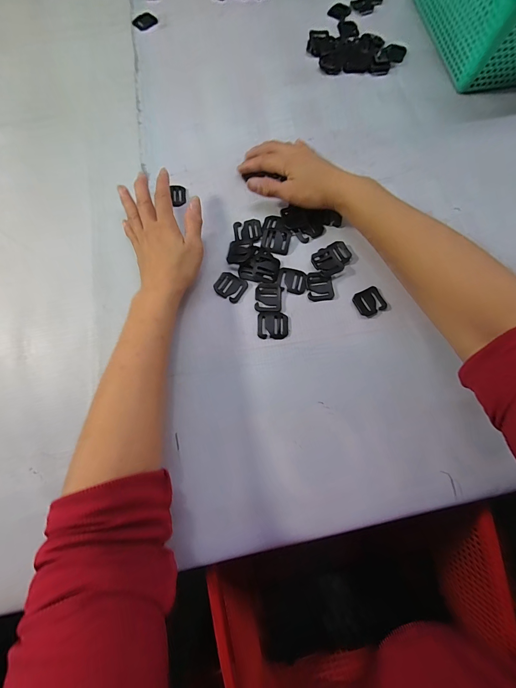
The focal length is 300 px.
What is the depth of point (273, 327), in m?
0.335
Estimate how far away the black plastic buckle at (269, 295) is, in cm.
34.6
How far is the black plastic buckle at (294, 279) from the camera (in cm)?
35.2
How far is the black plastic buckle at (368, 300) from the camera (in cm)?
34.2
